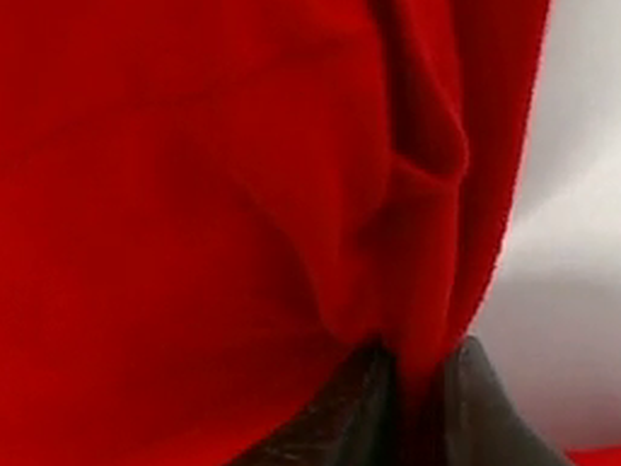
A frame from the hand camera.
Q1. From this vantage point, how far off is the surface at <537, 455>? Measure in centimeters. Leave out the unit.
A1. 9.3

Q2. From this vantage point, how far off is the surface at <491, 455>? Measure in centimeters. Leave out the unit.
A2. 9.4

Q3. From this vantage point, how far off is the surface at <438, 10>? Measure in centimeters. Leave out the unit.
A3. 13.3

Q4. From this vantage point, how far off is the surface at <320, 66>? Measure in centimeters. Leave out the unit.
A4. 13.0

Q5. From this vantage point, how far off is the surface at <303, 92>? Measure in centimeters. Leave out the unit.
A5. 13.1

